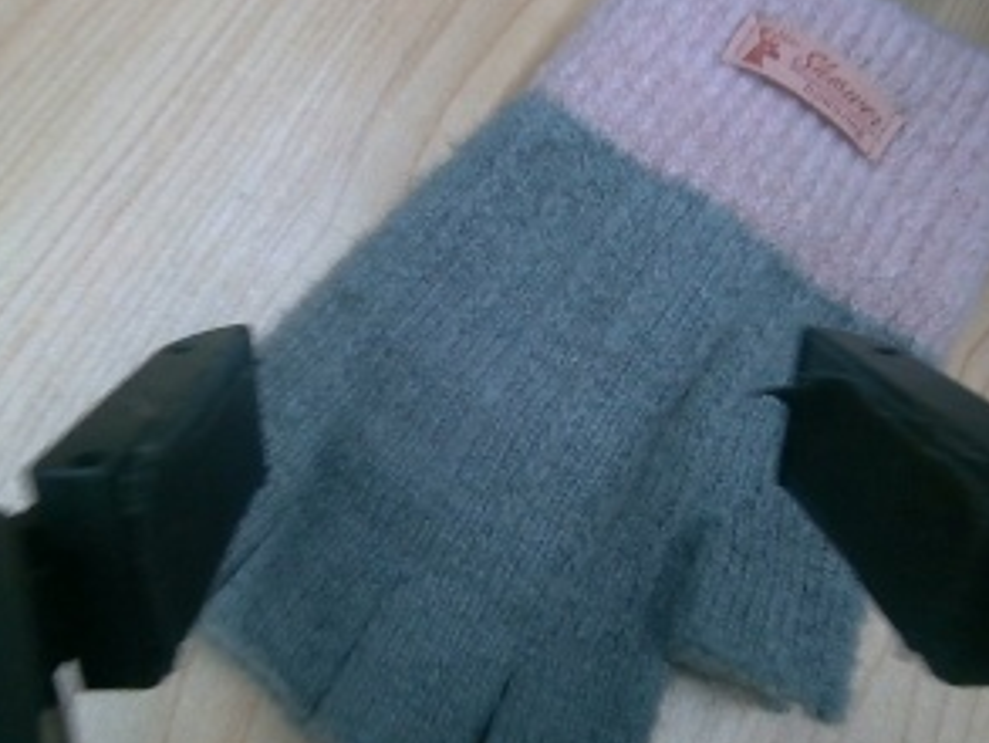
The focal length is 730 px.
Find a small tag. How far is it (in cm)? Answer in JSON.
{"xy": [771, 52], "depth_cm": 12.0}
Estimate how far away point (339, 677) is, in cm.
11.5
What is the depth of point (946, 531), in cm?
6.9
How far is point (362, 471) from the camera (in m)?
0.12
